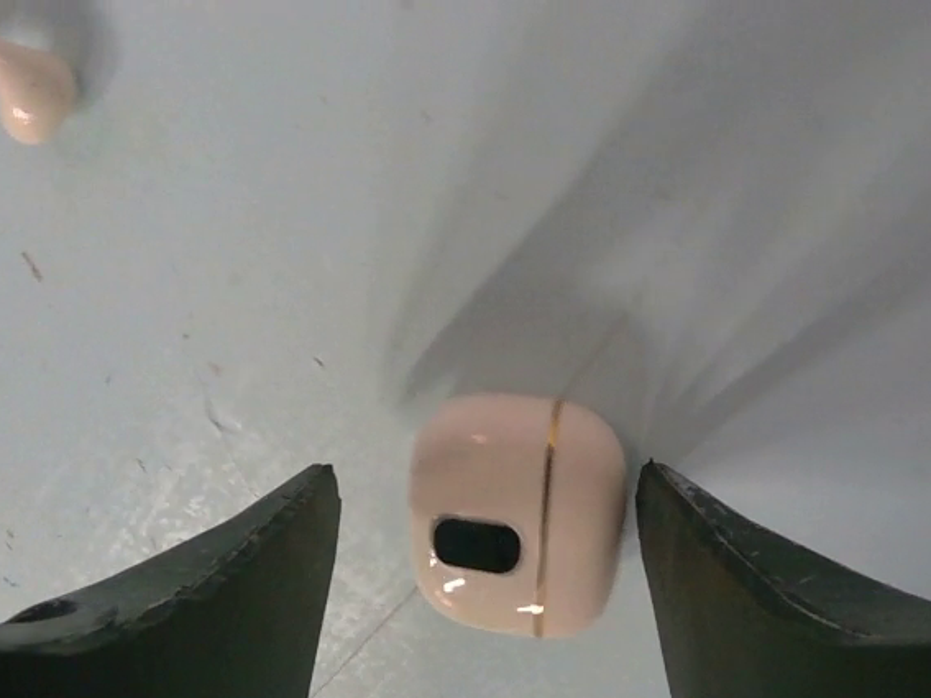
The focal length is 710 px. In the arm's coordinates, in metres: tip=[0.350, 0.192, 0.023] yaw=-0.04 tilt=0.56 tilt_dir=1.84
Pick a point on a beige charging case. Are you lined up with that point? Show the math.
Beige charging case: at (516, 500)
Spot straight below the gripper: (487, 478)
Gap right in the image ≈ 0.009 m
Gap up in the image ≈ 0.003 m
Image right, in the arm's axes = (cos(yaw), sin(yaw)) = (cos(-0.04), sin(-0.04)) = (0.999, -0.040)
Image up, in the arm's axes = (-sin(yaw), cos(yaw)) = (0.040, 0.999)
Move = gap right · image right + gap up · image up = 0.009 · (0.999, -0.040) + 0.003 · (0.040, 0.999) = (0.009, 0.003) m
Goal = tip + move = (0.350, 0.192) + (0.009, 0.003) = (0.359, 0.195) m
Distance to move = √(0.009² + 0.003²) = 0.009 m
Lined up (within 0.02 m)? 0.009 < 0.02, so yes
